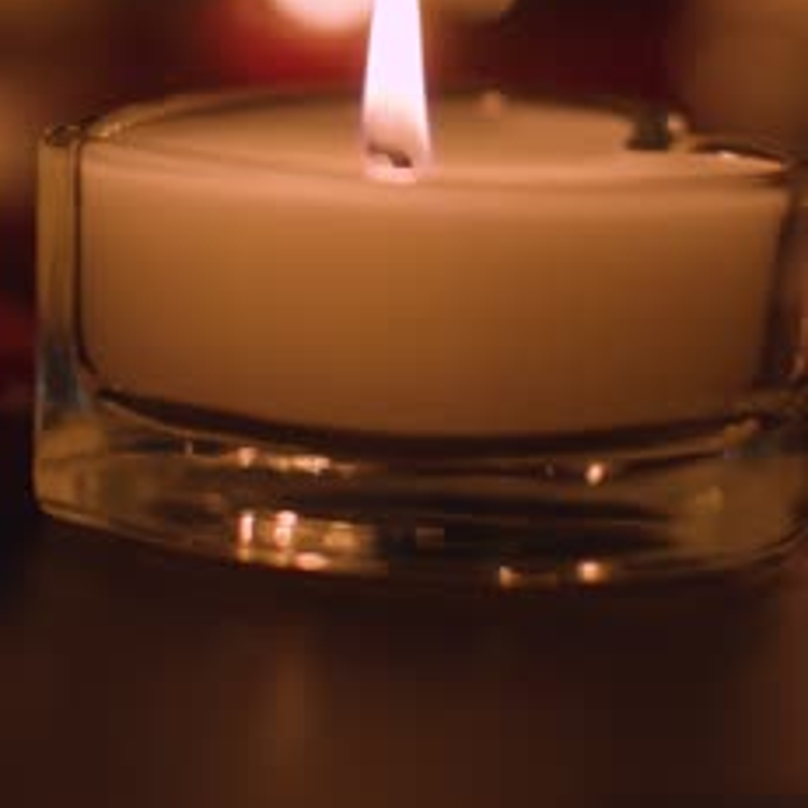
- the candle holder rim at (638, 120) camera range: 20.6 cm
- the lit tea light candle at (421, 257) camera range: 18.3 cm
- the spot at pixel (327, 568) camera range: 18.5 cm
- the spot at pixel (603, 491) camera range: 18.5 cm
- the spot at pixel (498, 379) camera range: 18.4 cm
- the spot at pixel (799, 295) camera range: 19.2 cm
